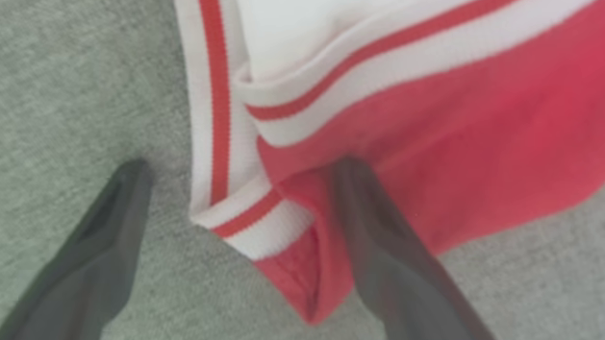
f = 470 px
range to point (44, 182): 9.3 cm
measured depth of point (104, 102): 9.0 cm
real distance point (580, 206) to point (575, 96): 3.1 cm
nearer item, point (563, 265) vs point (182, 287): point (182, 287)
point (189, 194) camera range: 10.0 cm
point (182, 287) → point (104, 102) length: 4.6 cm
